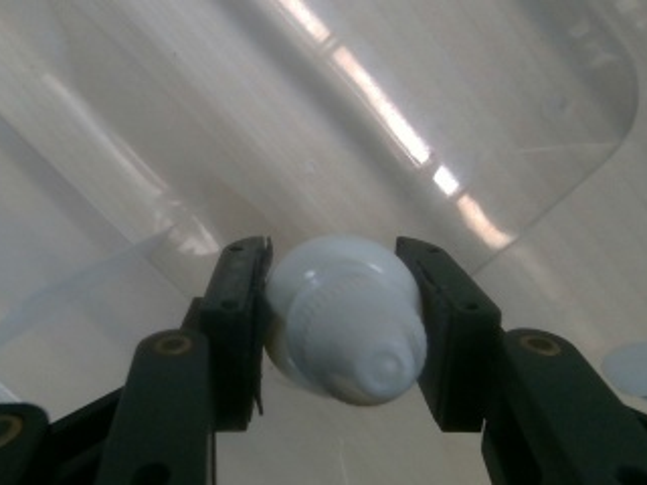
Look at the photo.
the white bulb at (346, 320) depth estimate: 7.4 cm
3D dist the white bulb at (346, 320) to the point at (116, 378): 14.2 cm
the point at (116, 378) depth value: 17.5 cm
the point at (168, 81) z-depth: 15.2 cm
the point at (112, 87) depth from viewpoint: 15.0 cm
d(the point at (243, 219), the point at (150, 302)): 5.0 cm
